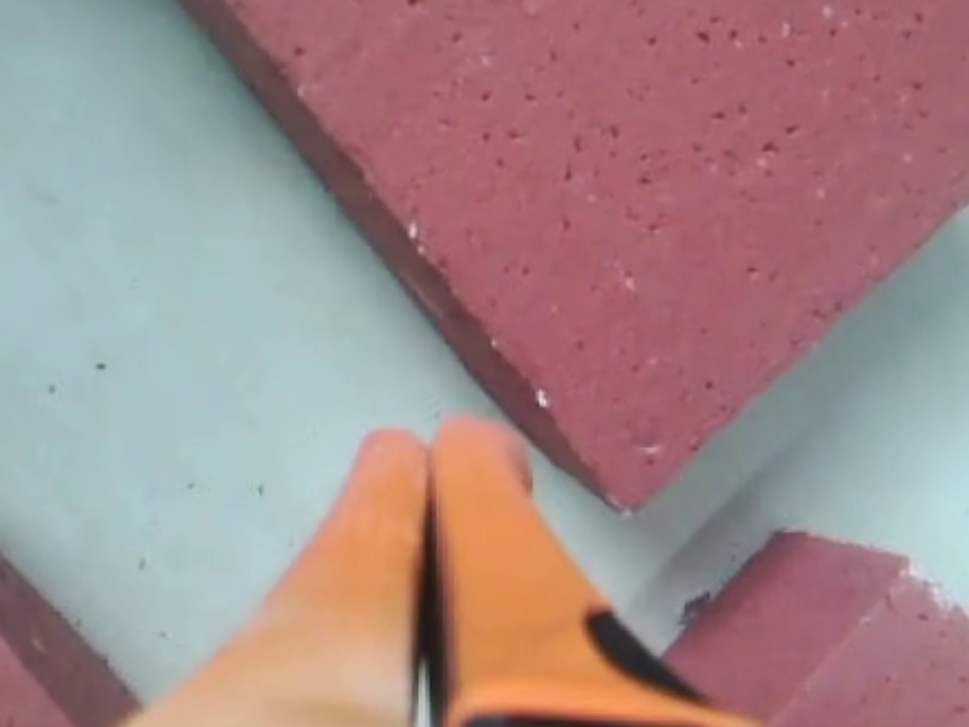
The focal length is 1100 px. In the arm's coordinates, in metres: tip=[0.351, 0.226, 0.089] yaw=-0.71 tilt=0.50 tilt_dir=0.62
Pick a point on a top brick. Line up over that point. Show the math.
Top brick: at (634, 23)
Going straight down, the gripper lands at: (356, 444)
Offset right in the picture ≈ 0.043 m
Offset up in the picture ≈ 0.076 m
Picture right, in the arm's axes = (cos(yaw), sin(yaw)) = (cos(-0.71), sin(-0.71)) = (0.758, -0.652)
Picture up, in the arm's axes = (-sin(yaw), cos(yaw)) = (0.652, 0.758)
Move = offset right * picture right + offset up * picture up = 0.043 * (0.758, -0.652) + 0.076 * (0.652, 0.758) = (0.082, 0.030) m
Goal = tip + move = (0.351, 0.226) + (0.082, 0.030) = (0.433, 0.256) m
Distance to move = sqrt(0.082^2 + 0.030^2) = 0.087 m
Lined up before the move (within 0.02 m)? 0.087 >= 0.02, so no
